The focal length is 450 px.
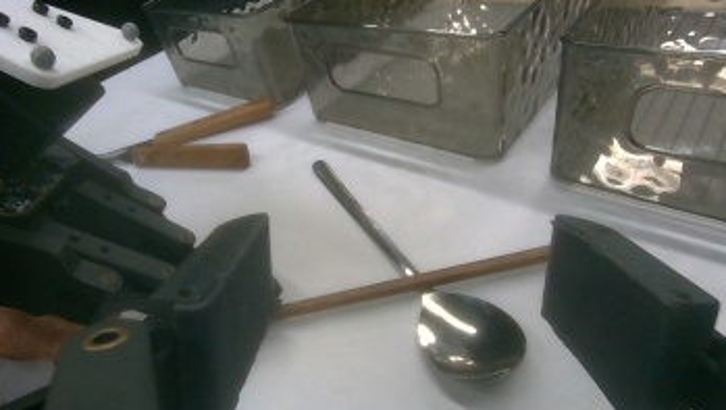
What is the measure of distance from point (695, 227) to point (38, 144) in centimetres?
26.5

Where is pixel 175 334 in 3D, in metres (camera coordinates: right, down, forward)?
(-0.028, 0.019, 0.067)

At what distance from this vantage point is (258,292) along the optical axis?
0.092 m

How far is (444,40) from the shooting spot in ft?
0.757

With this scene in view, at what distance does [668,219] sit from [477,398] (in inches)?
5.09

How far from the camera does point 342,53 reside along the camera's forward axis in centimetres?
28.2

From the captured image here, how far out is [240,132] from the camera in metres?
0.353

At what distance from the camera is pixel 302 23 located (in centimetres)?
28.7

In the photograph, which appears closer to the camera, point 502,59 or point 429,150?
point 502,59

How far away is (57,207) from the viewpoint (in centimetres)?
17.2

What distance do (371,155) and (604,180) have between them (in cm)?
13.8

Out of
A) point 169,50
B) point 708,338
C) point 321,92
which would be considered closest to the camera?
point 708,338

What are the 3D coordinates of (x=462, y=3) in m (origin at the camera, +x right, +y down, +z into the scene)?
(0.103, -0.208, 0.468)

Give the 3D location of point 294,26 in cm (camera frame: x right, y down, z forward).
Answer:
(-4.4, -11.6, 29.4)

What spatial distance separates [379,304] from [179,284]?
0.458 ft

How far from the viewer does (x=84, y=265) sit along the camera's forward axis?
15.2 cm

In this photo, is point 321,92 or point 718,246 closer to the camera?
point 718,246

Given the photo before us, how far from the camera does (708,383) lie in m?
0.063

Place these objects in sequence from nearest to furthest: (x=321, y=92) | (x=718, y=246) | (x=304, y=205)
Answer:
(x=718, y=246)
(x=304, y=205)
(x=321, y=92)

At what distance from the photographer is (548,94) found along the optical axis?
11.78 inches

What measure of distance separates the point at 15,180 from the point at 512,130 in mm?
238

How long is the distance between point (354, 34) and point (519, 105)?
0.104 metres

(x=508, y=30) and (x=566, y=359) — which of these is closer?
(x=566, y=359)
